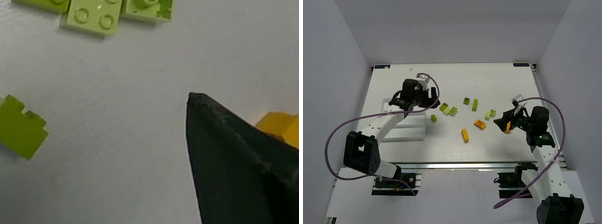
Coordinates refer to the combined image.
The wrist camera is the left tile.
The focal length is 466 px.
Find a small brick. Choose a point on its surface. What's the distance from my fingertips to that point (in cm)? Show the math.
Where the fingertips would meet: at (73, 103), depth ~ 14.9 cm
Small brick: at (12, 124), depth ~ 25.5 cm
Ahead = object depth - fingertip depth = 25.5 - 14.9 = 10.6 cm
Right of the fingertips ~ -3.7 cm
Down from the fingertips ~ 2.4 cm
Distance = sqrt(ahead**2 + right**2 + down**2) = sqrt(10.6**2 + (-3.7)**2 + 2.4**2) = 11.5 cm
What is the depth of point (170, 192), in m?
0.319
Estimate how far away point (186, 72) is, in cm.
32.3
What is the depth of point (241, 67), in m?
0.336
